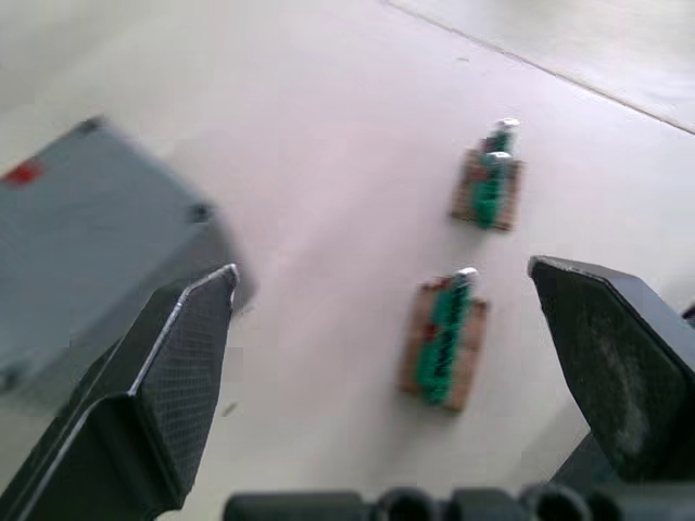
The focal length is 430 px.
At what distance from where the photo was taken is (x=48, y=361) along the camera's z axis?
11.2 cm

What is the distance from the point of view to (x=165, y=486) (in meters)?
0.07

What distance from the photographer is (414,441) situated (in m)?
0.15

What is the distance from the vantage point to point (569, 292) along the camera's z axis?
8.6cm

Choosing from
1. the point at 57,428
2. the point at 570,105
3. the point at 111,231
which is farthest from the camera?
the point at 570,105

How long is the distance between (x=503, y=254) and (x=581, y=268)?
101 mm

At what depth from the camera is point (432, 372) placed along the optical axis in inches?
6.11

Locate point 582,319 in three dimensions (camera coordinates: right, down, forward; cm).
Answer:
(4.4, 1.2, 8.0)

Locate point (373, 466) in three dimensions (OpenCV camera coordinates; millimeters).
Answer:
(8, 73, 147)

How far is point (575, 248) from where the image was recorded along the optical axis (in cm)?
18.3

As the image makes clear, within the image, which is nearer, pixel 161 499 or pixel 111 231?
pixel 161 499

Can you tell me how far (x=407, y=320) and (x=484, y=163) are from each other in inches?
3.37

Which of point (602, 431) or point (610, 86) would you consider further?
point (610, 86)

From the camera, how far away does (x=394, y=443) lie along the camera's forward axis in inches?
5.93

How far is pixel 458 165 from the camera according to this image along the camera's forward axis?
0.686ft

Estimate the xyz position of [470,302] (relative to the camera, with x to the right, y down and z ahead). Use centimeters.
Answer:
(4.9, 1.8, 17.0)

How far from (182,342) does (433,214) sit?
0.15 meters

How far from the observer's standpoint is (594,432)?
0.07 m

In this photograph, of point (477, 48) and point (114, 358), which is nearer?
point (114, 358)

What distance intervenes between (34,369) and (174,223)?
0.180 feet

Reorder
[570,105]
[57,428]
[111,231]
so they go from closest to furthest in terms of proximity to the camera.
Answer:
[57,428], [111,231], [570,105]

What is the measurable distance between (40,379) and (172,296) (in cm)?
7.1

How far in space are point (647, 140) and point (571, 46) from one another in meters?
0.08
